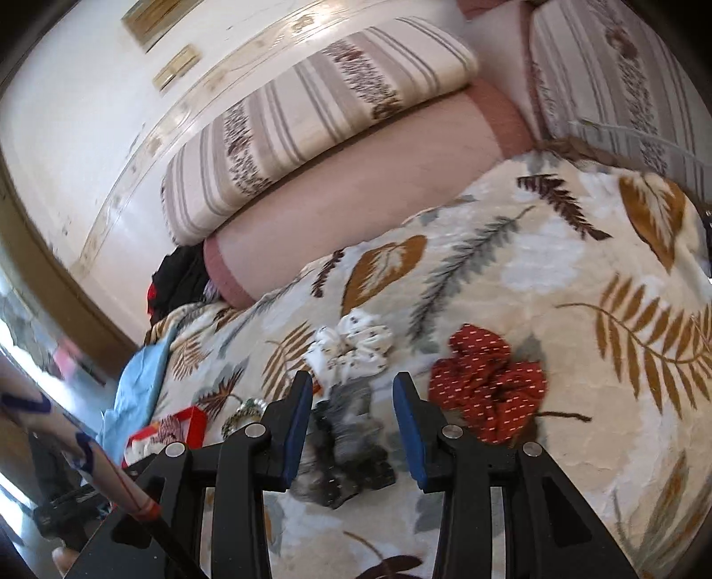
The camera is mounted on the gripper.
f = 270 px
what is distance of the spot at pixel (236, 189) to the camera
around 44.3cm

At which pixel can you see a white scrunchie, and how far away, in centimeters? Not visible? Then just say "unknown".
(352, 348), 26.8cm

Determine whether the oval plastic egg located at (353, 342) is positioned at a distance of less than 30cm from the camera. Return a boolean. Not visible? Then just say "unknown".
unknown

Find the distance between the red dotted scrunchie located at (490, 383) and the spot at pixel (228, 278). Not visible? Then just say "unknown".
around 58.4cm

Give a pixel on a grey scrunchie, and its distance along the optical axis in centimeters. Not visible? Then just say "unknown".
(352, 428), 16.5cm

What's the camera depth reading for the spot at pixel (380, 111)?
around 36.5cm

